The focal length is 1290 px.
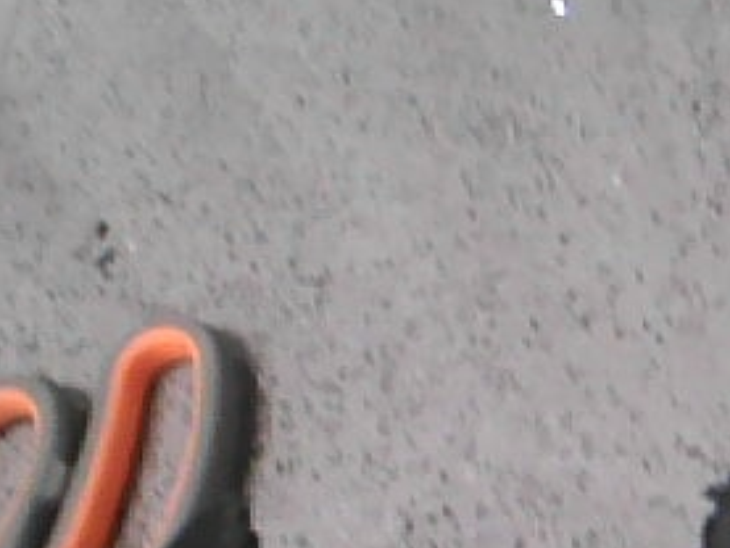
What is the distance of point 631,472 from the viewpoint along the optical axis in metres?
0.228

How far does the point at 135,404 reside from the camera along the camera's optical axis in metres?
0.287

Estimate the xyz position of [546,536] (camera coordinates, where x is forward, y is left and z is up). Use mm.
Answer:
(228, -32, -46)

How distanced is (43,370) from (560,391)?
13.3cm

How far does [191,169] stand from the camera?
0.339 metres

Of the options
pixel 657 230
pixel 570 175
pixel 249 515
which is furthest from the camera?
pixel 570 175

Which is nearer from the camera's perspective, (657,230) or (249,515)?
(249,515)

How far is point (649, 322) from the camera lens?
0.809ft

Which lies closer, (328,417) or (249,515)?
(249,515)

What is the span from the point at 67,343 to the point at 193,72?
92mm

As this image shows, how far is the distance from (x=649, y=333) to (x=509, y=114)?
77 mm

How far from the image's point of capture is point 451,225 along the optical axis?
286mm

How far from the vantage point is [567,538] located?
226 millimetres

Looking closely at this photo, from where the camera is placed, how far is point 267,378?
0.282m

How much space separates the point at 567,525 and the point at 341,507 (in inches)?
1.86

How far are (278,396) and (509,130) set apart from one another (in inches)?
3.21

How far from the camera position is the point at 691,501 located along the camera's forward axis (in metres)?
0.220

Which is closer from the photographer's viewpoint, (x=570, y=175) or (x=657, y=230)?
(x=657, y=230)

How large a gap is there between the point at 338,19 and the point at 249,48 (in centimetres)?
2.8

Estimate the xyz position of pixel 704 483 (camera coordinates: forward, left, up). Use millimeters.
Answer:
(221, -59, -36)

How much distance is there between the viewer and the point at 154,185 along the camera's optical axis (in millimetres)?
342

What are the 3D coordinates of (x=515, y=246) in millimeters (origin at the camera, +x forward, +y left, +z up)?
(274, -32, 6)

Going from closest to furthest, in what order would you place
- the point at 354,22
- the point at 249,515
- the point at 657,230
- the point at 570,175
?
the point at 249,515, the point at 657,230, the point at 570,175, the point at 354,22
